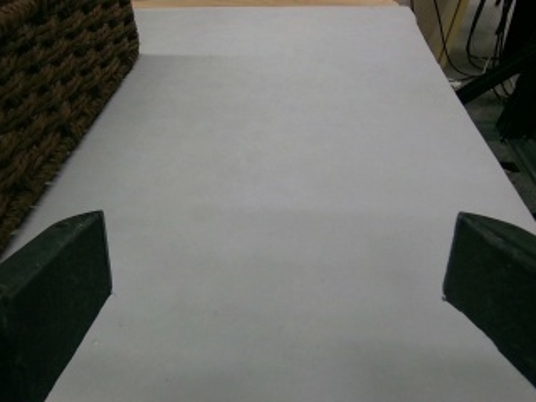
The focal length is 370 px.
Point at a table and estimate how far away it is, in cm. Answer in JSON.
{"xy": [292, 151], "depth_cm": 23.0}
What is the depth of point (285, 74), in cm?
30.4
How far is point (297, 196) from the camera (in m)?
0.201
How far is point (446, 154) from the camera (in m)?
0.222
